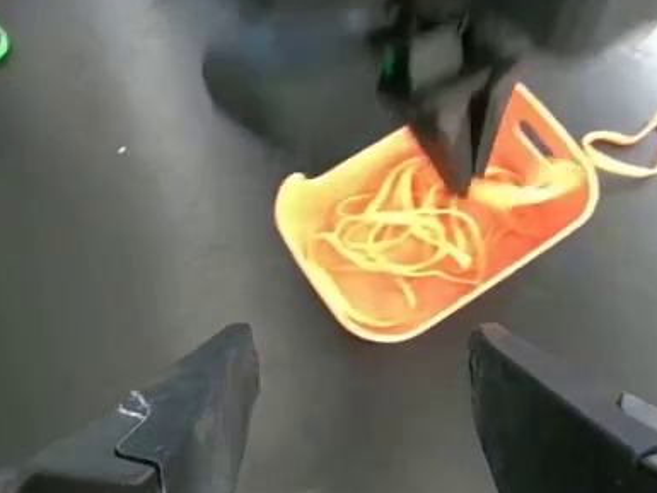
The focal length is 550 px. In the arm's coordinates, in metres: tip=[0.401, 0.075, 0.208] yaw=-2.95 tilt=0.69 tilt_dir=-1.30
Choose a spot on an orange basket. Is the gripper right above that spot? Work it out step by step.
Orange basket: pixel (543, 224)
Going straight down, the gripper lands at: (359, 415)
Gap right in the picture ≈ 0.105 m
Gap up in the picture ≈ 0.101 m
Picture right, in the arm's axes = (cos(yaw), sin(yaw)) = (cos(-2.95), sin(-2.95)) = (-0.982, -0.190)
Picture up, in the arm's axes = (-sin(yaw), cos(yaw)) = (0.190, -0.982)
Move = gap right · picture right + gap up · picture up = 0.105 · (-0.982, -0.190) + 0.101 · (0.190, -0.982) = (-0.084, -0.119) m
Target = tip + move = (0.401, 0.075) + (-0.084, -0.119) = (0.317, -0.044) m
Length of the move = √((-0.084)² + (-0.119)²) = 0.146 m
Lined up (within 0.02 m)? 0.146 ≥ 0.02, so no
